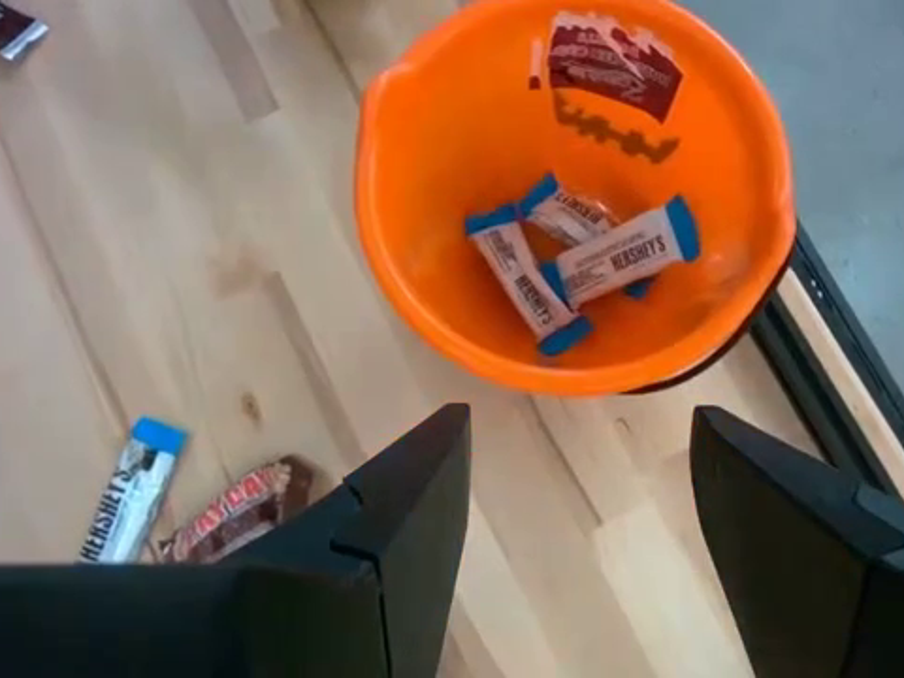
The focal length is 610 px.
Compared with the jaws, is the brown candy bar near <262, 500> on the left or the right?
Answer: left
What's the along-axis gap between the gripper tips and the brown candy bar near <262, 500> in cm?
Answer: 18.1cm
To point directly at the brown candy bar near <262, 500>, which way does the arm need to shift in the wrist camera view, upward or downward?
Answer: down
